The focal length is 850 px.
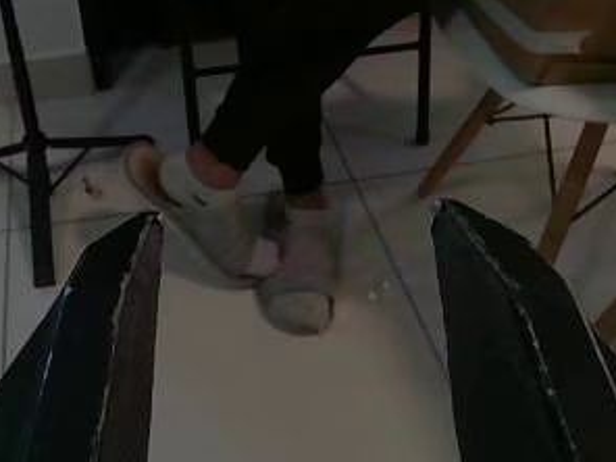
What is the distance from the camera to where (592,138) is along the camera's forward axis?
95.4 centimetres

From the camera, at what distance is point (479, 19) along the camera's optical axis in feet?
3.01

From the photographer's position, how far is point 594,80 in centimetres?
85.7

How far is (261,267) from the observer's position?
3.713ft

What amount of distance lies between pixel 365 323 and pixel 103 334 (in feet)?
3.47

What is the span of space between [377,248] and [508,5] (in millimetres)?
450

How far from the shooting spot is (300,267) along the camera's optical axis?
1.11m

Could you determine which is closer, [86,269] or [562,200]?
[86,269]

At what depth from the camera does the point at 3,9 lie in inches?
41.10

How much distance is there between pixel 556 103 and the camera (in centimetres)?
84.4

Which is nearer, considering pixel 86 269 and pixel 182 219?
pixel 86 269

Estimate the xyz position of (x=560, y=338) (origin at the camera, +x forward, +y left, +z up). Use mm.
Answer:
(83, -23, -10)

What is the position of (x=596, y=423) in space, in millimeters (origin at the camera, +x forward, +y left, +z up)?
(77, -24, -16)

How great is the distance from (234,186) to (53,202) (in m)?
0.35

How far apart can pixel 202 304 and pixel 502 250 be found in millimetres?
1060

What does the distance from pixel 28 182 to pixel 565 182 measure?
0.71 m

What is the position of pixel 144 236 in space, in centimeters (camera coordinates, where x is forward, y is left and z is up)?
(10.2, 1.9, 0.0)

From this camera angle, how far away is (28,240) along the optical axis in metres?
1.20

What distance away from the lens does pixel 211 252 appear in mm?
1113

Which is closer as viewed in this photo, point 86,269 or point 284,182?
point 86,269

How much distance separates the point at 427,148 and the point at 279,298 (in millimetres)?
422
